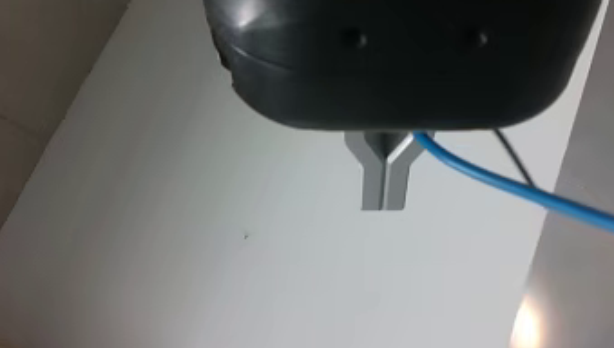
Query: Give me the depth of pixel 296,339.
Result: 117.2 centimetres
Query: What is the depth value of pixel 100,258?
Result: 167.3 centimetres
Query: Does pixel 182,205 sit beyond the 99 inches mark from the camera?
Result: no
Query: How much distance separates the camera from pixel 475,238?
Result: 104.6 centimetres
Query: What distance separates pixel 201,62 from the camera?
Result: 185.8 centimetres
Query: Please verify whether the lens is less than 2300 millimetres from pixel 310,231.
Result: yes
